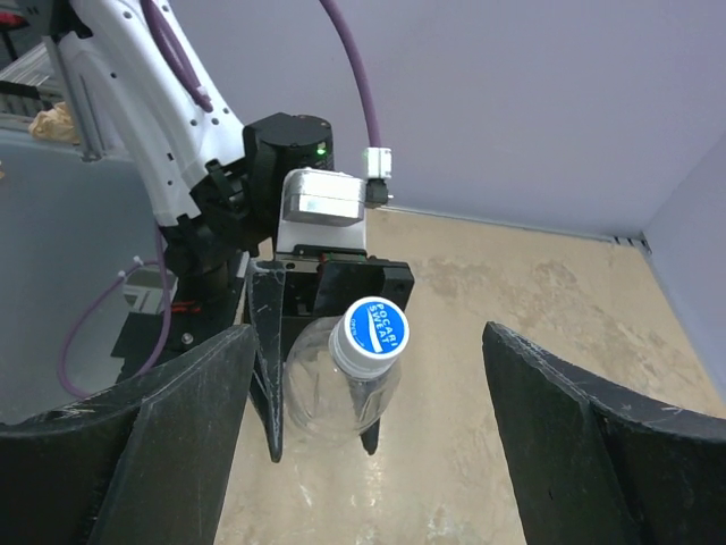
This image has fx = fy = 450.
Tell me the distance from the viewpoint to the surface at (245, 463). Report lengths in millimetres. 475 millimetres.
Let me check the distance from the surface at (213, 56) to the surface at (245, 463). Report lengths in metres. 0.567 metres.
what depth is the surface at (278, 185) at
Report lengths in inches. 13.0 inches.
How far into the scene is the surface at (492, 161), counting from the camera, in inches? 31.0 inches.
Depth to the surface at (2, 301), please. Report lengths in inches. 21.4 inches.
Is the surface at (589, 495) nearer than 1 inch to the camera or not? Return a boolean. False
